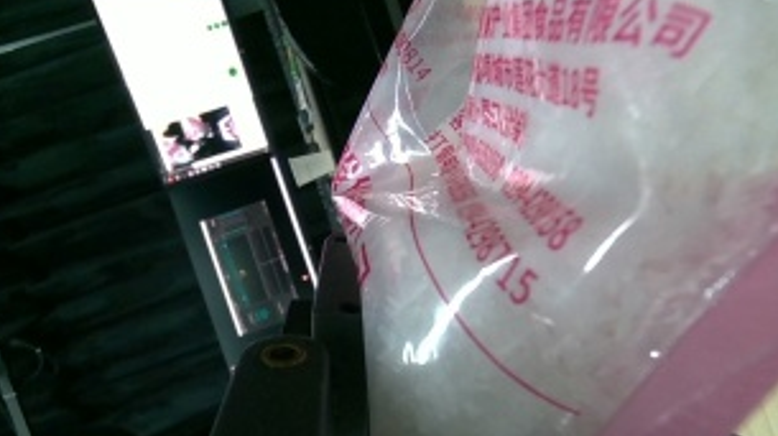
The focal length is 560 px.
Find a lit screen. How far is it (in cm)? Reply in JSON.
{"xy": [177, 75], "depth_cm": 162.9}
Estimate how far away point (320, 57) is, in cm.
109.2
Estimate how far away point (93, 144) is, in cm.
223.8
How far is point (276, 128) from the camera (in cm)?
171.8
